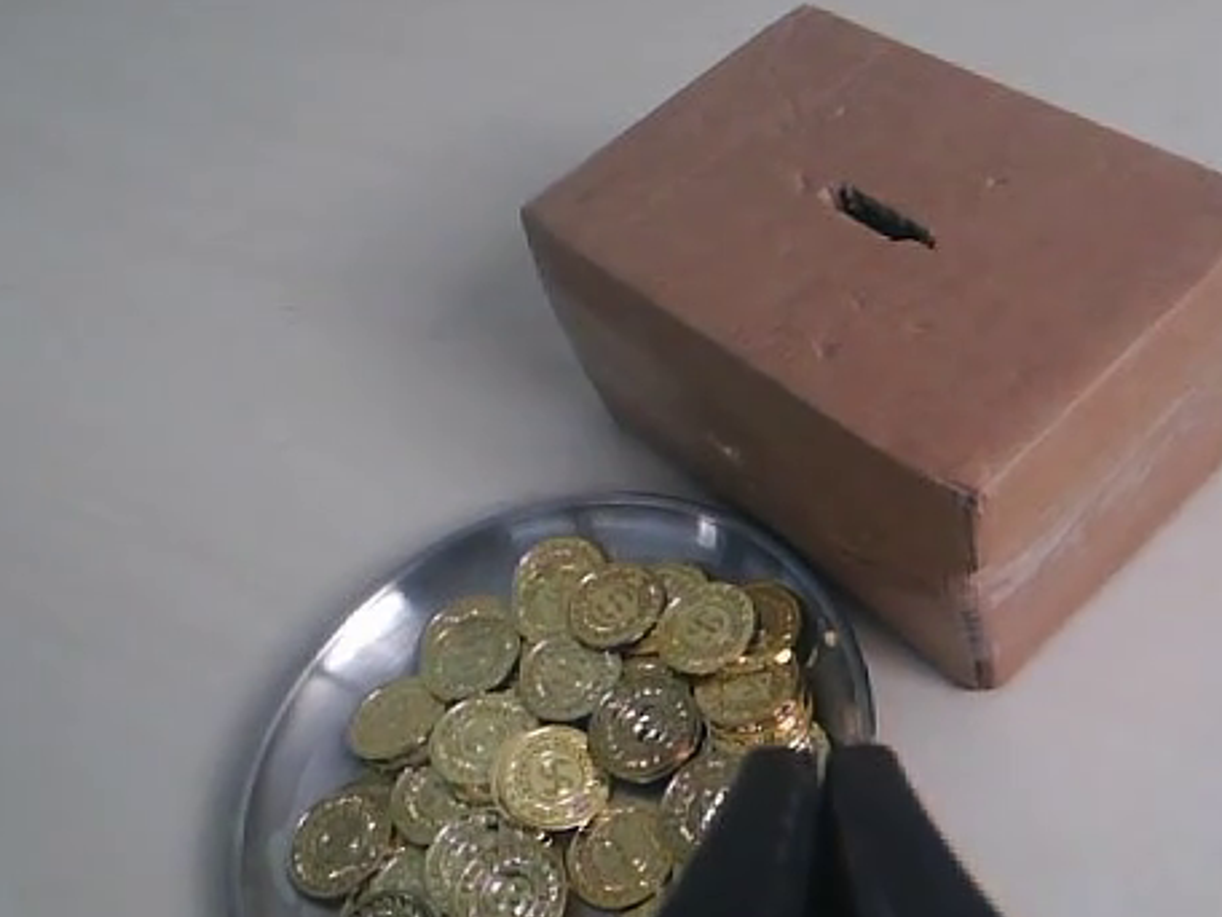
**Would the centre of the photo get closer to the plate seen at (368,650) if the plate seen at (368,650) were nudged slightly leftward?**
no

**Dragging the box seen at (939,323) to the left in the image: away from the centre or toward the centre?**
toward the centre

